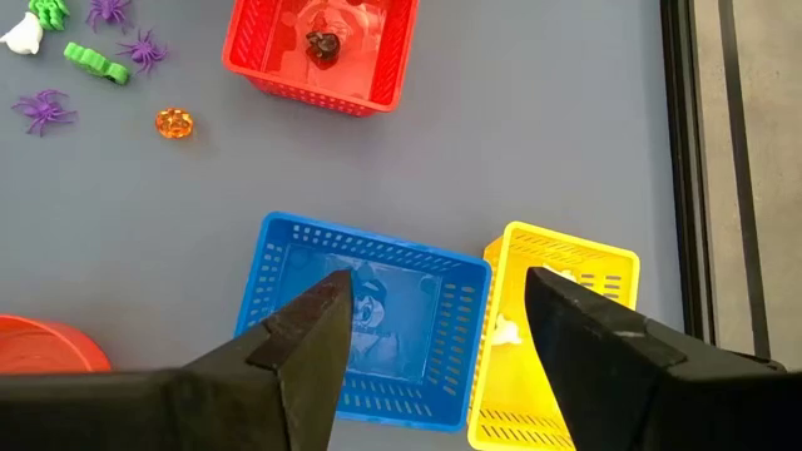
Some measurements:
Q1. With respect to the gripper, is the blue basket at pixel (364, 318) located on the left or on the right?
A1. Left.

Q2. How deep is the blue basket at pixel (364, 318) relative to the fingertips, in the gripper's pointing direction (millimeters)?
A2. 166 millimeters.

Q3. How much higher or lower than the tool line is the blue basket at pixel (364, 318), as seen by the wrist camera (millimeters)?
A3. 119 millimeters down.

